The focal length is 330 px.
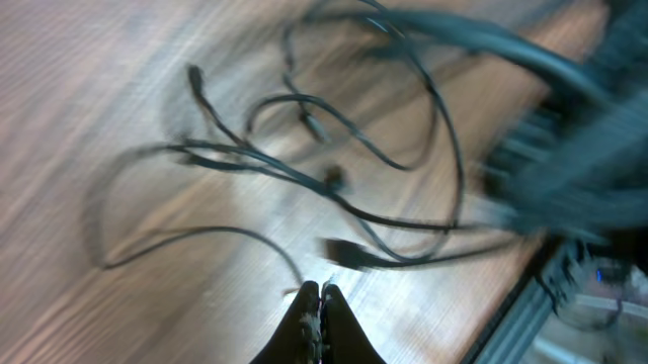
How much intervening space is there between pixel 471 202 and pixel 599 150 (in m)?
0.349

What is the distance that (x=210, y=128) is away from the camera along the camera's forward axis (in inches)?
11.35

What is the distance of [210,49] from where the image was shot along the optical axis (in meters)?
0.285

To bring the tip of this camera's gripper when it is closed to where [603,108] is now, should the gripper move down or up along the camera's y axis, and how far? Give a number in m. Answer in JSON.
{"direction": "up", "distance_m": 0.047}

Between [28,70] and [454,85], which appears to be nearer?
[28,70]

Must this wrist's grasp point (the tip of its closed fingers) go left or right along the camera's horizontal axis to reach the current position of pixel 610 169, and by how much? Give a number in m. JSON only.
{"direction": "right", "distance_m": 0.059}

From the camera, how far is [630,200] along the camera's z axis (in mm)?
73

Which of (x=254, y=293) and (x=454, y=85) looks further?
(x=454, y=85)

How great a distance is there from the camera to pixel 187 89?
0.922 feet

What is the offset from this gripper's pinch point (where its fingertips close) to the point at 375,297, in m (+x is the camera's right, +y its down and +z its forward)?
(0.054, 0.089, 0.255)

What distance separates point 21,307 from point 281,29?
310mm

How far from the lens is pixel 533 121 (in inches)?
2.65

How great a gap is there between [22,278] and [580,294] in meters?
0.595

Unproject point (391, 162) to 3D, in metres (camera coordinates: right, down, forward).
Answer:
(0.070, -0.022, 0.350)

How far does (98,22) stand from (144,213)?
156 mm

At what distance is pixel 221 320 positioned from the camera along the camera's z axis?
0.298 meters

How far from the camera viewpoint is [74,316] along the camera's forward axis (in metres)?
0.260

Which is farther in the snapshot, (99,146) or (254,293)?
(254,293)

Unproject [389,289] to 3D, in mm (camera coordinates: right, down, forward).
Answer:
(70, 116, 356)

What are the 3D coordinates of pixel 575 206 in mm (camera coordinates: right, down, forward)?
(55, 5, 72)

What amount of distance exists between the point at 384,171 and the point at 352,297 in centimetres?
13.6

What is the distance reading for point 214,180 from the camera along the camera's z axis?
291 mm

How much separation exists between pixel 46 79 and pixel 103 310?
0.614 ft

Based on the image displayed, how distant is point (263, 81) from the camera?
0.302m

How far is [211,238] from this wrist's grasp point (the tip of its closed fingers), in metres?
0.222
